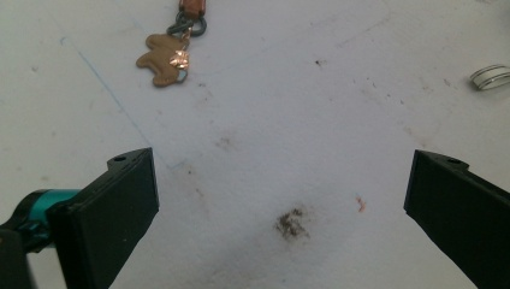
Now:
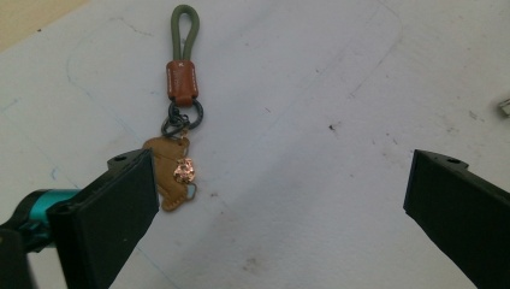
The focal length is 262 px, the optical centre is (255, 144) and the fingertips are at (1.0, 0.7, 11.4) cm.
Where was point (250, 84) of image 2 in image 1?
[251, 19]
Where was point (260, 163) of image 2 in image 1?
[249, 72]
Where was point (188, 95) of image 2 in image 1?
[196, 11]
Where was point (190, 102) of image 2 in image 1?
[196, 17]
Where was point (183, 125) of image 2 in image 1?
[186, 28]
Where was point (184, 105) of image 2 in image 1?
[191, 18]
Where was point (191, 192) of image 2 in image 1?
[182, 76]
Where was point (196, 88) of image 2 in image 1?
[204, 7]
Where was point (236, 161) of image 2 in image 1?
[227, 66]
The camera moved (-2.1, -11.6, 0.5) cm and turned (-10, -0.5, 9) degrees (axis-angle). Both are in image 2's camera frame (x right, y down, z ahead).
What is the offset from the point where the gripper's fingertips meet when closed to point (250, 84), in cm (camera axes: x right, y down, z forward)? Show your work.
Same point in image 1: (251, 19)
Lens distortion: small
With the camera's turn undone = (251, 19) rotated by (10, 0.5, -9) degrees = (228, -40)
Shift in y = -40 - 84 = -124 px
Pixels from centre = -40 - 144 = -184 px
Depth = (focal length * move down - pixels from centre * move ahead) / shift = (262 * (-11.6) - (-184) * 0.5) / (-124) = (-3039.2 - (-92)) / (-124) = -2947.2 / (-124) = 23.8 cm
Right of the camera = (x - centre x) * depth / focal length = (250 - 255) * 23.8 / 262 = -0.5 cm
Down from the camera = (y - centre y) * depth / focal length = (84 - 144) * 23.8 / 262 = -5.5 cm
From the fingertips = (right, down, depth) - fingertips = (-0.5, -5.5, 23.8) - (1.0, 0.7, 11.4) = (-1.5, -6.2, 12.4) cm
Between the fingers? no
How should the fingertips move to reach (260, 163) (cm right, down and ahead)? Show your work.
Same point in image 1: (249, 72)
Lens distortion: small
With the camera's turn undone = (249, 72) rotated by (10, 0.5, -9) degrees = (235, 22)
Shift in y = 22 - 163 = -141 px
Pixels from centre = 22 - 144 = -122 px
Depth = (focal length * move down - pixels from centre * move ahead) / shift = (262 * (-11.6) - (-122) * 0.5) / (-141) = (-3039.2 - (-61)) / (-141) = -2978.2 / (-141) = 21.1 cm
Right of the camera = (x - centre x) * depth / focal length = (260 - 255) * 21.1 / 262 = 0.4 cm
Down from the camera = (y - centre y) * depth / focal length = (163 - 144) * 21.1 / 262 = 1.5 cm
From the fingertips = (right, down, depth) - fingertips = (0.4, 1.5, 21.1) - (1.0, 0.7, 11.4) = (-0.6, 0.8, 9.7) cm
Between the fingers? no
